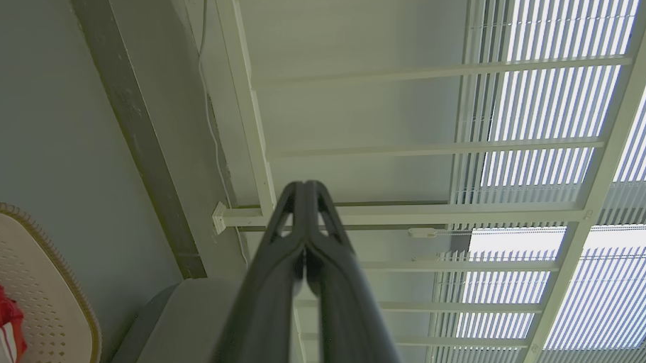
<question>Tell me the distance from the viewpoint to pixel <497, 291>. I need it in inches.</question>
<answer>46.7</answer>
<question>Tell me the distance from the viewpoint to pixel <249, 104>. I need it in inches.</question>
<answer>31.0</answer>
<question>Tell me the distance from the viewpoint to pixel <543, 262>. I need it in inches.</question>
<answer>42.7</answer>
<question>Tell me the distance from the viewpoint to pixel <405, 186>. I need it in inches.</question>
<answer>46.4</answer>
